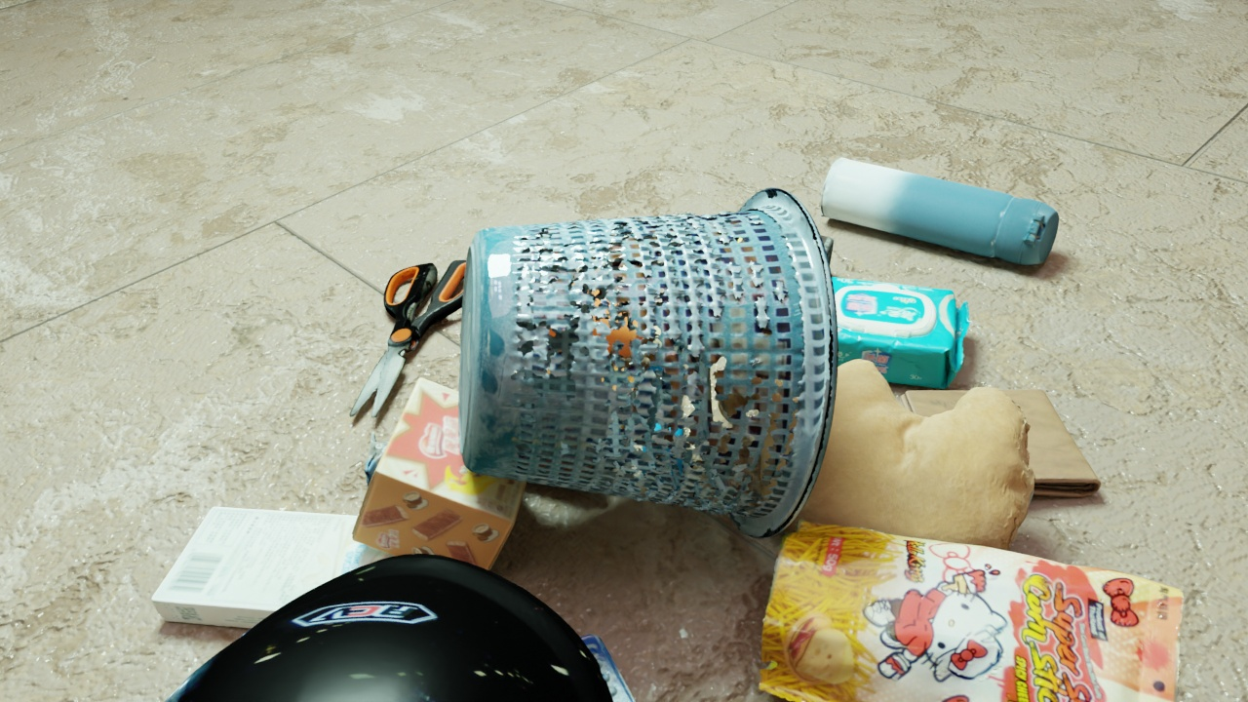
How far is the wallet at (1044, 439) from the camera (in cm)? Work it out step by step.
Edges: (933, 390), (1090, 495)
True span across the view ≈ 13.8 cm
Span in the image = √((1090 - 933)² + (495 - 390)²) = 189 px
Focal length ≈ 890 px
Distance from the camera = focal length · true span / span in the image = 890 · 13.8 / 189 = 65.0 cm
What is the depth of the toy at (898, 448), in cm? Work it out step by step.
Edges: (826, 440), (1035, 486)
True span across the view ≈ 14.5 cm
Span in the image = √((1035 - 826)² + (486 - 440)²) = 214 px
Distance from the camera = focal length · true span / span in the image = 890 · 14.5 / 214 = 60.3 cm
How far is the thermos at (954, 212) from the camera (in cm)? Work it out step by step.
Edges: (824, 187), (1055, 238)
True span across the view ≈ 23.4 cm
Span in the image = √((1055 - 824)² + (238 - 187)²) = 237 px
Distance from the camera = focal length · true span / span in the image = 890 · 23.4 / 237 = 87.9 cm
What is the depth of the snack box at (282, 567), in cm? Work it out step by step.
Edges: (187, 542), (386, 556)
True span across the view ≈ 13.7 cm
Span in the image = √((386 - 187)² + (556 - 542)²) = 199 px
Distance from the camera = focal length · true span / span in the image = 890 · 13.7 / 199 = 61.3 cm
